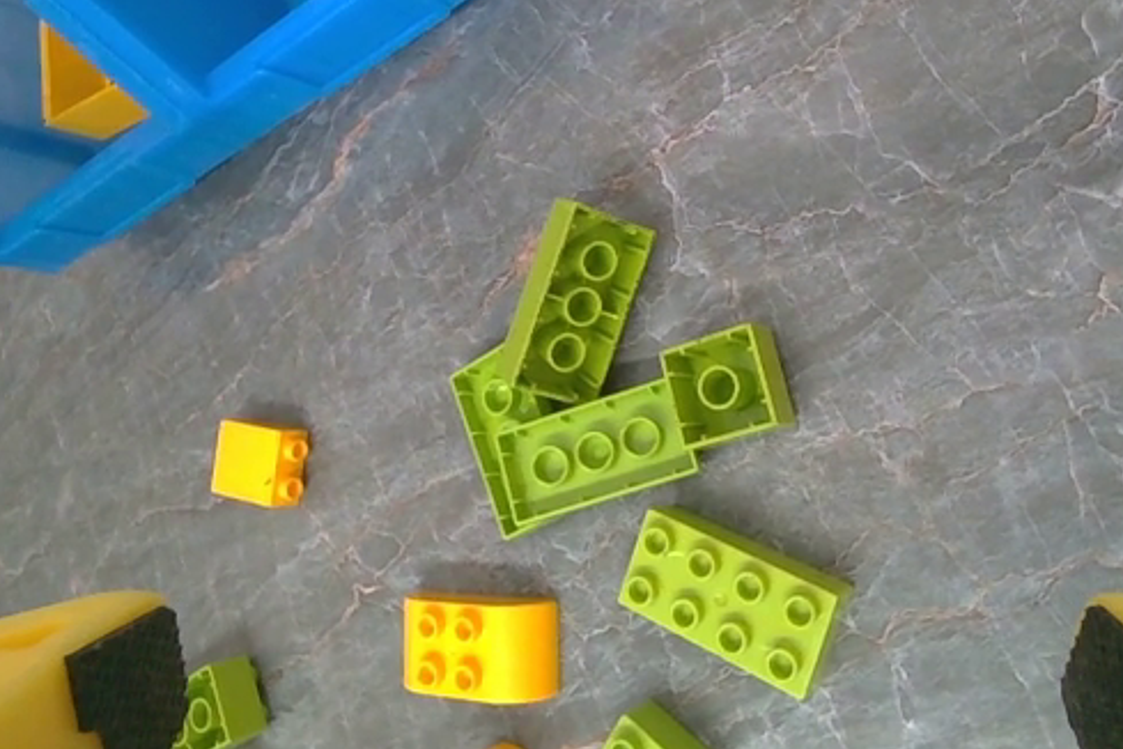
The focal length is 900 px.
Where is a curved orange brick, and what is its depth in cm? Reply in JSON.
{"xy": [483, 646], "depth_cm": 30.5}
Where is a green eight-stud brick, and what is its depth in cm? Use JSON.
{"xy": [731, 603], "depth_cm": 26.5}
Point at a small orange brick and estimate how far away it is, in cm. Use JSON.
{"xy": [260, 462], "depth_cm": 37.2}
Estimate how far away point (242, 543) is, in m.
0.393
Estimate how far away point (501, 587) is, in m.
0.326
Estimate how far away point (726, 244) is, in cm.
30.1
